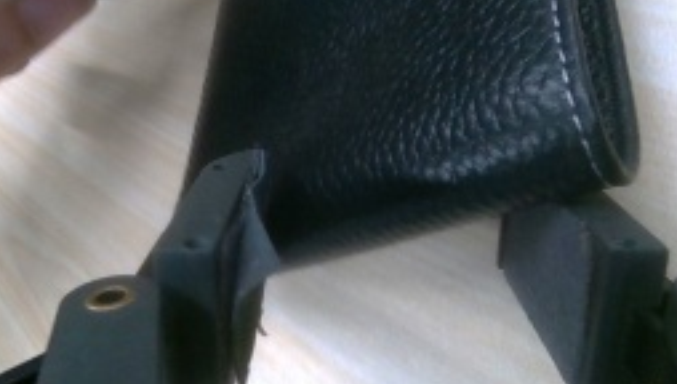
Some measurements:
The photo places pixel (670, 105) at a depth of 0.104 m.
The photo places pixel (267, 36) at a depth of 0.132 m.
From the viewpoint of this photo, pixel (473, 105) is 0.083 m away.
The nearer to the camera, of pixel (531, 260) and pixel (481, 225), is pixel (531, 260).
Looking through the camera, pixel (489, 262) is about 0.122 m away.
